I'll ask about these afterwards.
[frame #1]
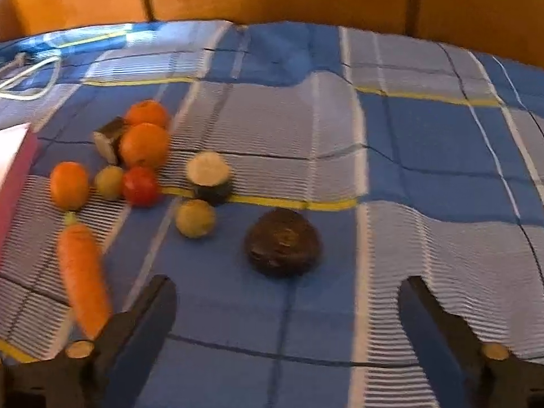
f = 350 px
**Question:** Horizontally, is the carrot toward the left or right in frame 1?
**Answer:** left

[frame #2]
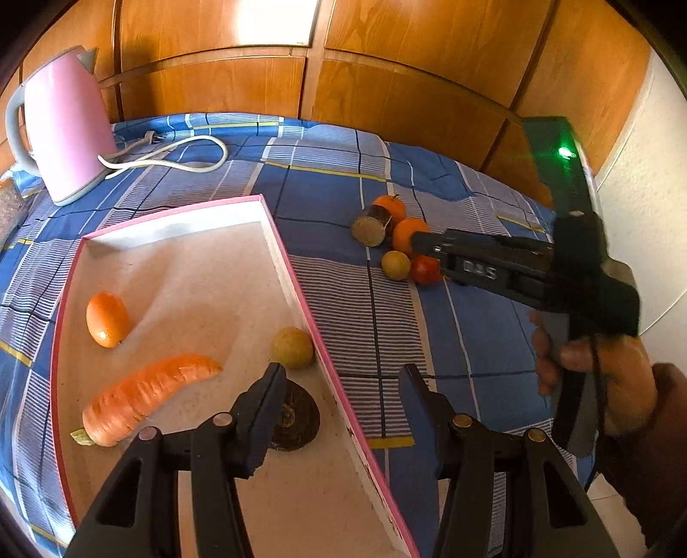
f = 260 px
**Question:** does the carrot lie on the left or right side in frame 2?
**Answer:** left

